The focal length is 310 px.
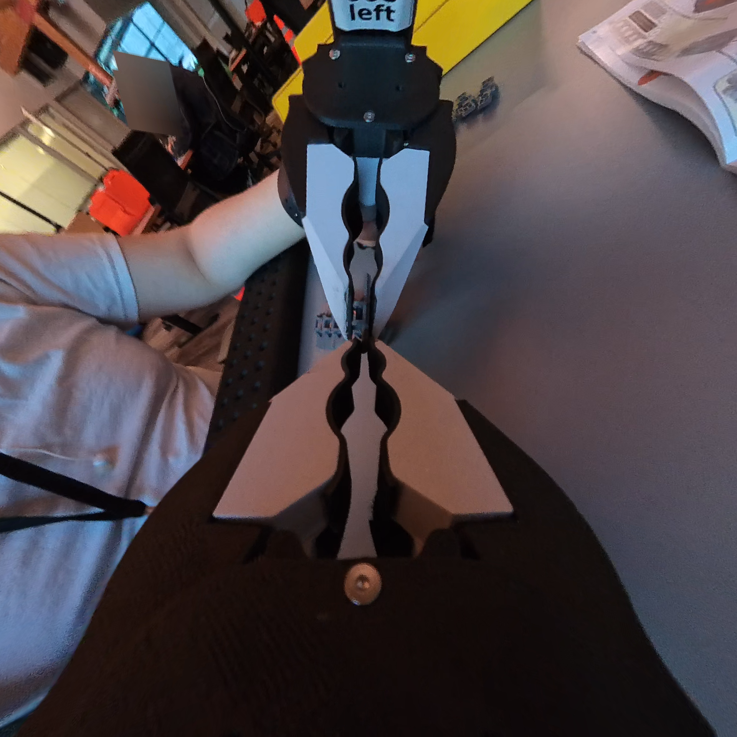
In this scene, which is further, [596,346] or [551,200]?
[551,200]

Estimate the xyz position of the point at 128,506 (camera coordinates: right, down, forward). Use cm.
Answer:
(-21.3, 12.2, 27.4)

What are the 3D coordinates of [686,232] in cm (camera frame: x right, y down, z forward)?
(14.2, -6.1, 13.8)

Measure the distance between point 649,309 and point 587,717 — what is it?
0.151 meters

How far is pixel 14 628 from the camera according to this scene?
8.83 inches

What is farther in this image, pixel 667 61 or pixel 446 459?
pixel 667 61

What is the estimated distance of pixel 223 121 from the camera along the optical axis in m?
2.537

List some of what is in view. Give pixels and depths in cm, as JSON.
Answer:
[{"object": "strip", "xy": [359, 315], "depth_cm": 15.6}, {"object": "yellow board", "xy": [438, 36], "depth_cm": 31.6}, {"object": "open booklet", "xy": [658, 60], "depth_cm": 17.1}]

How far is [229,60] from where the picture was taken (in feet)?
13.627

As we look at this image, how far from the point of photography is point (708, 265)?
12.8 centimetres

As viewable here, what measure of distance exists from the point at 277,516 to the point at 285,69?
222.31 inches

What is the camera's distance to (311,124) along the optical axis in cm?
16.3

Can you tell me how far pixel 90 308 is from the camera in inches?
13.57

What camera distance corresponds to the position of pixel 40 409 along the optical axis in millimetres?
269

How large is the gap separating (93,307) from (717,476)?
1.639 ft

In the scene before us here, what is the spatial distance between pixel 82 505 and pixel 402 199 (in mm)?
350

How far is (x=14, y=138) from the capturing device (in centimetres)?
445.1

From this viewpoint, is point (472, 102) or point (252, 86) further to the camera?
point (252, 86)
